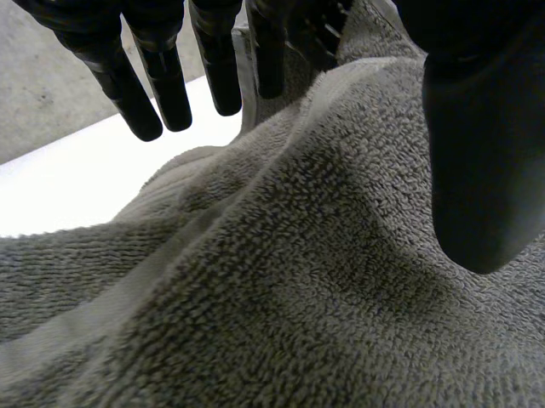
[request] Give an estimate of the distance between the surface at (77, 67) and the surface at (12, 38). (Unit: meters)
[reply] 0.101 m.
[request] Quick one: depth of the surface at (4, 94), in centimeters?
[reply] 56.4 cm.
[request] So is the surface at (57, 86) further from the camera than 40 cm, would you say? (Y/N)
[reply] Y.
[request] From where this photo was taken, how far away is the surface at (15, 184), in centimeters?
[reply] 49.2 cm.
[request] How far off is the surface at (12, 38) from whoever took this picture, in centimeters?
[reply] 55.9 cm.
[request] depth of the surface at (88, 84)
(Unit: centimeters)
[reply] 65.8 cm.
